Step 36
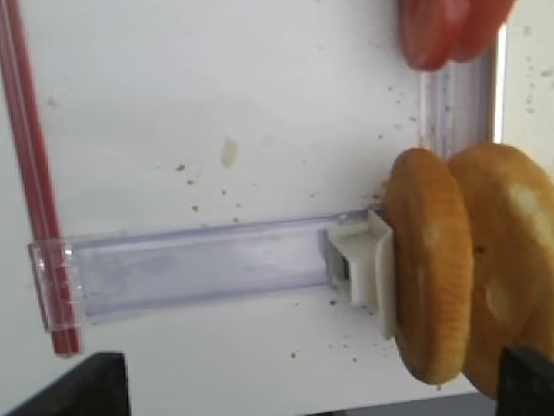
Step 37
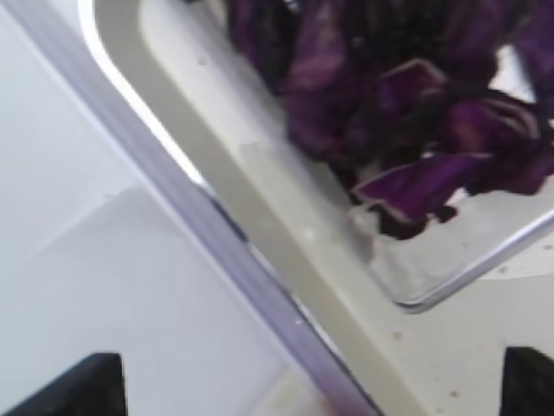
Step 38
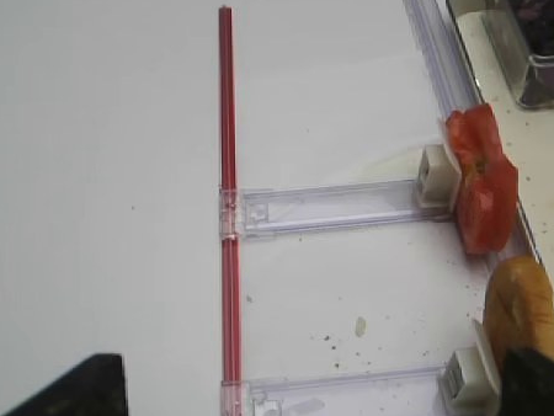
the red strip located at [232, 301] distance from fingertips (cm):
25.5
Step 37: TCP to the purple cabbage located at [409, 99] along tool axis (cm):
8.5
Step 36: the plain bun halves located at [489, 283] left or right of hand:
right
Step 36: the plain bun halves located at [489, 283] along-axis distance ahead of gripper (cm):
9.6
